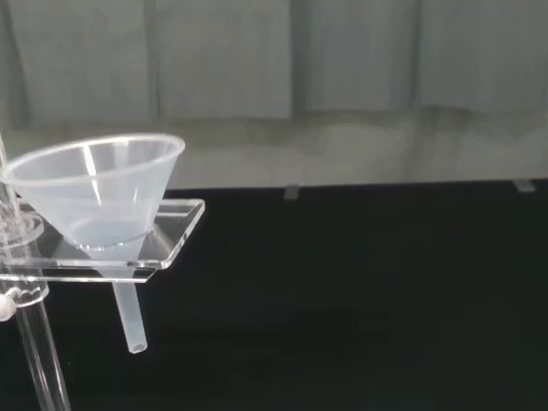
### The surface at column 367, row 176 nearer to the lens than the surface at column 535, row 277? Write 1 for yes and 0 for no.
0

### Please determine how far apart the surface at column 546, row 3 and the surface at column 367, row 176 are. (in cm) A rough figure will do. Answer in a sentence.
My estimate is 41 cm.

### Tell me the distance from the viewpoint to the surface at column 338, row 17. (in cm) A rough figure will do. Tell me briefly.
Roughly 108 cm from the viewpoint.

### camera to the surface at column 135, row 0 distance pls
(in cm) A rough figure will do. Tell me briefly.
109 cm from the camera.

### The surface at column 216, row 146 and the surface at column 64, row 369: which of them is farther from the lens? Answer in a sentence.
It would be the surface at column 216, row 146.

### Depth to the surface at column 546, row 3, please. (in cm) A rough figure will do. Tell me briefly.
Approximately 107 cm.

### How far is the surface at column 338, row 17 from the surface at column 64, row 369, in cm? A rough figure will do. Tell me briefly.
75 cm or so.

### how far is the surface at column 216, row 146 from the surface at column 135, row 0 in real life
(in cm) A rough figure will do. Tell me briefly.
Estimated: 28 cm.

